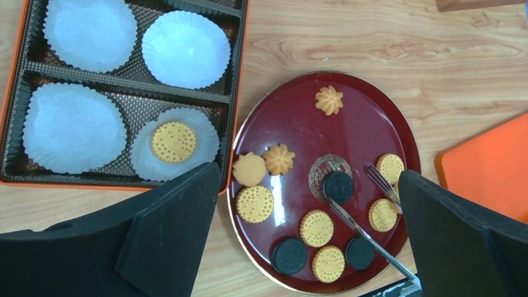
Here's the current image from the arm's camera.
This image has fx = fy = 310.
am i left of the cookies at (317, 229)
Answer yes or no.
yes
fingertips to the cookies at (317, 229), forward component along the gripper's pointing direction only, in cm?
It's 9.1 centimetres.
